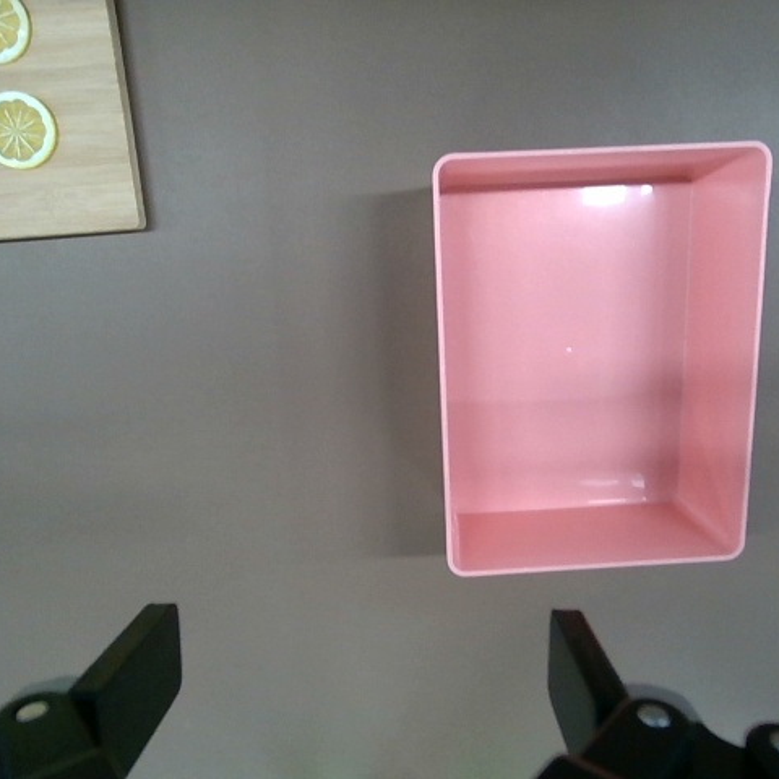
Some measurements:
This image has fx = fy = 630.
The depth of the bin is 50 centimetres.
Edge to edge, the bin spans 25 centimetres.
